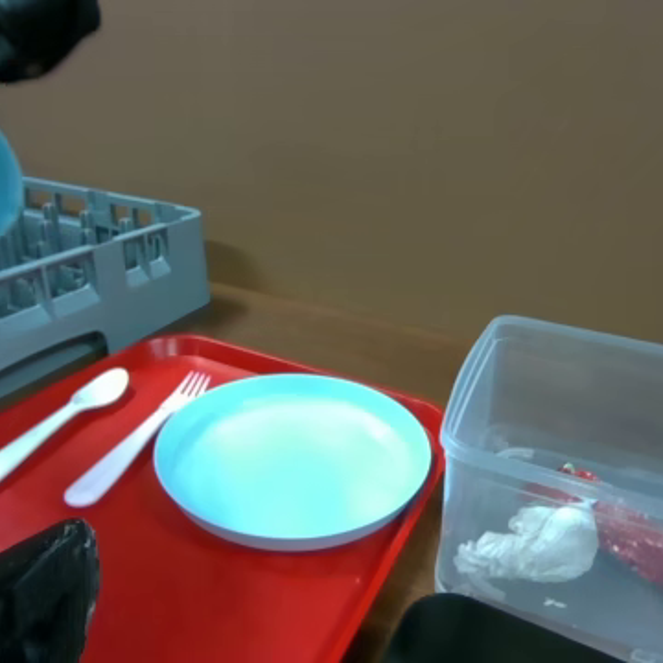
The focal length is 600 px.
1. Figure out the length of the white scrap near (x=544, y=553). Report lengths in cm. Use a full sentence.
Along its longest axis, the white scrap near (x=544, y=553) measures 6 cm.
2. what depth is the red serving tray near (x=209, y=599) at
Report lengths in cm. Use a full sentence.
The range from the camera to the red serving tray near (x=209, y=599) is 31 cm.
3. Who's closer to the camera, the plate near (x=290, y=453) or the white scrap near (x=544, y=553)? Use a full sentence.
Between the plate near (x=290, y=453) and the white scrap near (x=544, y=553), the lens is nearest to the white scrap.
